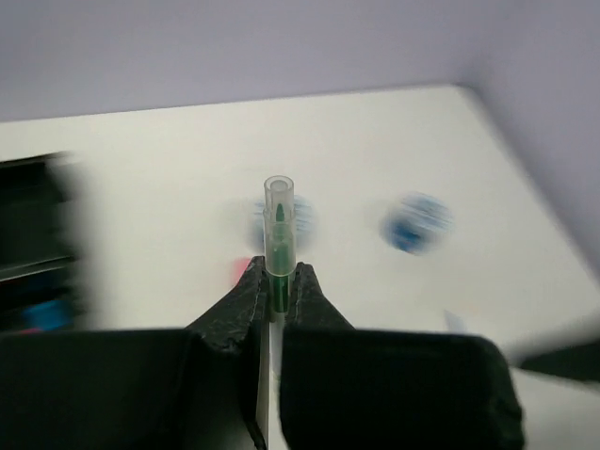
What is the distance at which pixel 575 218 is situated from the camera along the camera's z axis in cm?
67.4

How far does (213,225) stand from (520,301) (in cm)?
47.4

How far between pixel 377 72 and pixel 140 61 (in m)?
0.39

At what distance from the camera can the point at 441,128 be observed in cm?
70.9

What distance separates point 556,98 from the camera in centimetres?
71.4

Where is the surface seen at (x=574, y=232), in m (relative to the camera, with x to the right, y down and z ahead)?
(0.491, 0.013, 0.656)

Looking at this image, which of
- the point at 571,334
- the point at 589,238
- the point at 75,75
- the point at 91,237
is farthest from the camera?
the point at 589,238

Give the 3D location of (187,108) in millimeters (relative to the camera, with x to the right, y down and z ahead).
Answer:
(-183, -189, 602)

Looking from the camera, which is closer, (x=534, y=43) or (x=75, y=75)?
(x=75, y=75)

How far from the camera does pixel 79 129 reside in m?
0.54

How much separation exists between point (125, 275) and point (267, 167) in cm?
25.7

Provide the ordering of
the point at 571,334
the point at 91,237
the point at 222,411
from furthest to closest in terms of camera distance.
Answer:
the point at 571,334
the point at 91,237
the point at 222,411

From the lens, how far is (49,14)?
1.403 feet

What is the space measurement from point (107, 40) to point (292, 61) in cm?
26.3

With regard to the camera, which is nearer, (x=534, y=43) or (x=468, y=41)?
(x=468, y=41)

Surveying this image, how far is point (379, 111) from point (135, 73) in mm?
419

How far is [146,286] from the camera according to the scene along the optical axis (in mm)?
456

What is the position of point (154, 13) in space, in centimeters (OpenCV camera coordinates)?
(-18.1, -26.5, 46.0)

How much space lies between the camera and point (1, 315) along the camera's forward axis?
1.298ft

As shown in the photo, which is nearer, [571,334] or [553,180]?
[571,334]

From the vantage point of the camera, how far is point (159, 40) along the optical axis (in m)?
0.49

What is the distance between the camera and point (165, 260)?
1.563 ft

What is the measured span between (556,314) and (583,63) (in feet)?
1.49
